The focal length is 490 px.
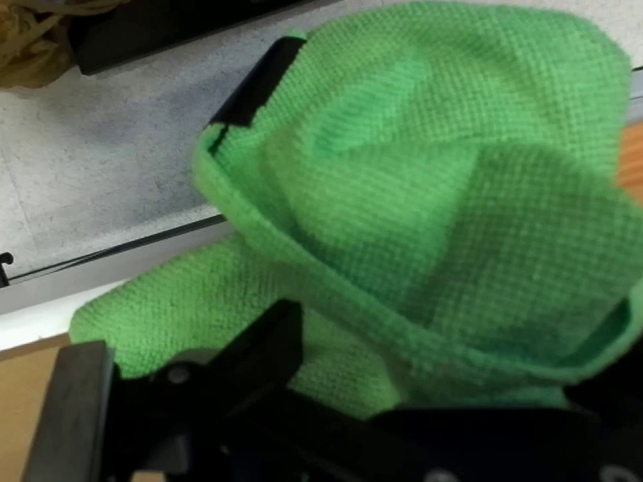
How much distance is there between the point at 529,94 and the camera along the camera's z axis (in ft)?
0.384

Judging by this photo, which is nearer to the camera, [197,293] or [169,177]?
[197,293]

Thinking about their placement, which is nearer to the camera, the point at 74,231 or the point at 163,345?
the point at 163,345

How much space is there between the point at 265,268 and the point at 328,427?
6.4 centimetres

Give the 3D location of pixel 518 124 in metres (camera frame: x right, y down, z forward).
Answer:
(0.047, -0.028, 0.117)

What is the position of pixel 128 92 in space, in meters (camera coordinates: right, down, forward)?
(-0.295, -0.228, 0.761)

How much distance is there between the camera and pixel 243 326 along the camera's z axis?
0.139 meters

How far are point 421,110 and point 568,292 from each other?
0.183ft

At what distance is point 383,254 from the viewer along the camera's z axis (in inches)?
4.43

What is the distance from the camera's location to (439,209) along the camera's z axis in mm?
113

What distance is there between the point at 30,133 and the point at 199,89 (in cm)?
28.8

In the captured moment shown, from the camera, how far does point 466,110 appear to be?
4.66 inches

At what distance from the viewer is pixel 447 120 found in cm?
11.9

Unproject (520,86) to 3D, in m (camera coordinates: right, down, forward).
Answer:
(0.048, -0.037, 0.118)

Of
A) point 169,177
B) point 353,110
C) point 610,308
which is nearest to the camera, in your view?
point 610,308

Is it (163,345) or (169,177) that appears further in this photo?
(169,177)

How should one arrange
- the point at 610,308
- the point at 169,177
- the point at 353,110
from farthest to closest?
1. the point at 169,177
2. the point at 353,110
3. the point at 610,308

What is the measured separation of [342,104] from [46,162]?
817 mm

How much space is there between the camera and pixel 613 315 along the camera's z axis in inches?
3.86

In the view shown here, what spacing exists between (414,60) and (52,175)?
0.820m

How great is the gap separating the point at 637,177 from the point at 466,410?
11.2 cm

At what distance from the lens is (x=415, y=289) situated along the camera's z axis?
0.370ft

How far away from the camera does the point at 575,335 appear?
0.099 metres
